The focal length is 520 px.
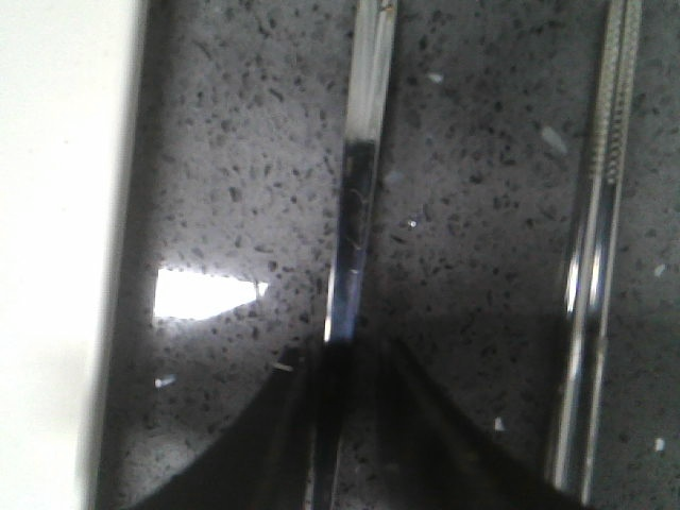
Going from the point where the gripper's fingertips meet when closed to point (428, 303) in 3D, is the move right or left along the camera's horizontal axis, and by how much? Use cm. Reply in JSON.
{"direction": "right", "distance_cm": 1.9}

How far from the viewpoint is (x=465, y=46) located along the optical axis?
0.390ft

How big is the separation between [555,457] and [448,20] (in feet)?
0.349

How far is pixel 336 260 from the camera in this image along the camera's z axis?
0.123 m

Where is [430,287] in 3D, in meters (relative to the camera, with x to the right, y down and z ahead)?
(0.022, 0.011, 0.125)

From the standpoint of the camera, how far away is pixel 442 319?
0.125m

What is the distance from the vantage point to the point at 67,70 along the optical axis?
0.388 feet

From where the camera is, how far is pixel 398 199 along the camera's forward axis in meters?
0.123

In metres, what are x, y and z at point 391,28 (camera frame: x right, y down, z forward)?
(0.012, -0.048, 0.119)

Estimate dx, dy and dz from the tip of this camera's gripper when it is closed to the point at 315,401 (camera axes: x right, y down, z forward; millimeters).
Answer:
(-8, 6, 10)

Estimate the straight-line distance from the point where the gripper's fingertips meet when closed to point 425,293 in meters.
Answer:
0.028

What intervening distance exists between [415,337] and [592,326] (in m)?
0.042

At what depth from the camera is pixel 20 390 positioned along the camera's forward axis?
0.127 meters

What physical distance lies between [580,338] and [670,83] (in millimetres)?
62

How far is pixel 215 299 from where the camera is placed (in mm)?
125

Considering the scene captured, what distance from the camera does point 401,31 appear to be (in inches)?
4.67

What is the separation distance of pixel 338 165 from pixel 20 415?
97mm

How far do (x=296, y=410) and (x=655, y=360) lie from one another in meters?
0.089

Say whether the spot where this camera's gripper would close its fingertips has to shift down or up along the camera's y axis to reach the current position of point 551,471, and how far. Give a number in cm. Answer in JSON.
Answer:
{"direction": "down", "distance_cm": 2.4}

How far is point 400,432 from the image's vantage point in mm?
96

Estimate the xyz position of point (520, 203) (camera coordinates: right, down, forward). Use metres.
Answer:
(0.043, -0.009, 0.122)
